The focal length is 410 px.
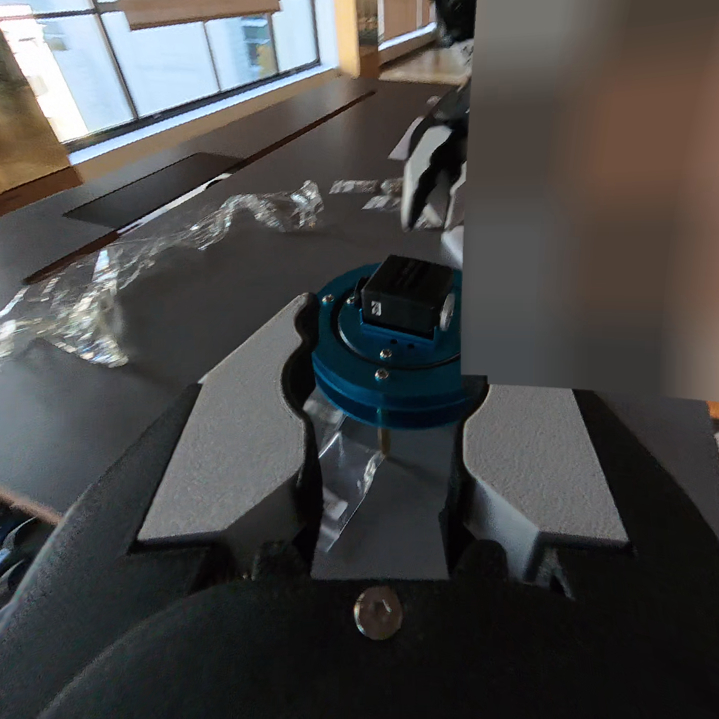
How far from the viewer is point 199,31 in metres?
4.07

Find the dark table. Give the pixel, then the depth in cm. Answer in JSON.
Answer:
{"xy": [201, 266], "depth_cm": 42.3}

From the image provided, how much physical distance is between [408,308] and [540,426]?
0.13 meters

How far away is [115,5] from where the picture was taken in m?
3.25

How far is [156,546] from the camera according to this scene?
0.07 meters

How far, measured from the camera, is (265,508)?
7.0 centimetres

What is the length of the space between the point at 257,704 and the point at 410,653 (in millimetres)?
17

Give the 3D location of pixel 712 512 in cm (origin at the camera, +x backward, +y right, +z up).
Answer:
(-21.3, 19.6, -8.3)

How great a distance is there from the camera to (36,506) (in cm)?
25.3

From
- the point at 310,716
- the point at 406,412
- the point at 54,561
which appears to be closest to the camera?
the point at 310,716

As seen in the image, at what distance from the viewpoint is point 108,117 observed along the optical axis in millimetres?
3585

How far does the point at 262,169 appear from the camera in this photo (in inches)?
24.08

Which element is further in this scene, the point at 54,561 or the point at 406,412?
the point at 406,412

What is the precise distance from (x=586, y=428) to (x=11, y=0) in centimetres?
439.0

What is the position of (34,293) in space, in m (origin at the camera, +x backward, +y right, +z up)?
(-0.377, -0.279, 0.061)

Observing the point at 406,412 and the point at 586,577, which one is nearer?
the point at 586,577

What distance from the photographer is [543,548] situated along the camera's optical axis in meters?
0.06

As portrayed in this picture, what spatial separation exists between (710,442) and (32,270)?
60.2 centimetres
